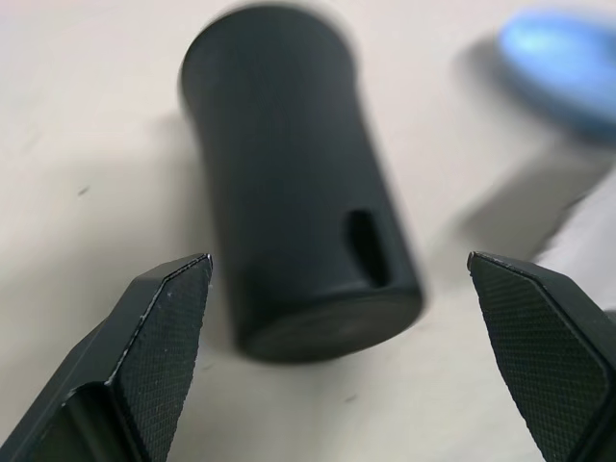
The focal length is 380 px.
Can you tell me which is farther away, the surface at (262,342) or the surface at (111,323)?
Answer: surface at (262,342)
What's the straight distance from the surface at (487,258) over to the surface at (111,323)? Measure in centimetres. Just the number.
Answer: 8.5
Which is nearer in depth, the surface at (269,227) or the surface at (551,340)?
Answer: surface at (551,340)
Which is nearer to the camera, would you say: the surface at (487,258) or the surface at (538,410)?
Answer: surface at (538,410)
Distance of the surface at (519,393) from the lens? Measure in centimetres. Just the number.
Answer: 8.1
